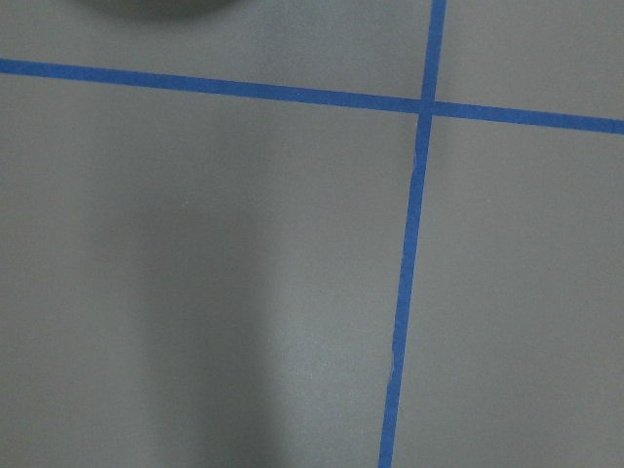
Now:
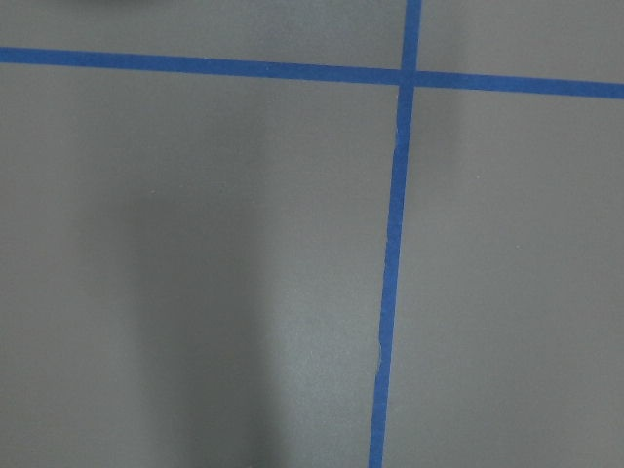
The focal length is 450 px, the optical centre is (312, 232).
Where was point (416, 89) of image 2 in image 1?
[434, 117]
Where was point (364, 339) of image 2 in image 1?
[378, 349]
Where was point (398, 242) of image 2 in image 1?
[413, 258]
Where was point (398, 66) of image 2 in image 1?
[417, 96]
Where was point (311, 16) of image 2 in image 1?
[340, 47]
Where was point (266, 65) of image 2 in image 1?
[297, 91]
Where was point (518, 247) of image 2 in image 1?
[524, 266]
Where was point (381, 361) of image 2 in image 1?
[393, 370]
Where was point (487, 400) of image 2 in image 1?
[492, 410]
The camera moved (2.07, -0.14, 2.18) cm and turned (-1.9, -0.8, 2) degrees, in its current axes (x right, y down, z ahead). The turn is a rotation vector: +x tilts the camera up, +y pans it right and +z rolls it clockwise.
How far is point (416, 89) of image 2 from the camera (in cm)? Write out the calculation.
Match in image 1: (434, 117)
Lens distortion: small
With the camera's turn undone = (434, 117) rotated by (1.9, 0.8, -2) degrees = (438, 96)
Shift in x = 438 - 416 = 22 px
Pixels from centre = 438 - 312 = 126 px
Depth = (focal length * move right - pixels from centre * move ahead) / shift = (450 * 2.07 - 126 * 2.18) / 22 = (931.5 - 274.68) / 22 = 656.82 / 22 = 29.9 cm
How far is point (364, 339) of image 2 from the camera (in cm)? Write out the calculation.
Match in image 1: (378, 349)
Lens distortion: small
With the camera's turn undone = (378, 349) rotated by (1.9, 0.8, -2) degrees = (388, 331)
Shift in x = 388 - 364 = 24 px
Pixels from centre = 388 - 312 = 76 px
Depth = (focal length * move right - pixels from centre * move ahead) / shift = (450 * 2.07 - 76 * 2.18) / 24 = (931.5 - 165.68) / 24 = 765.82 / 24 = 31.9 cm
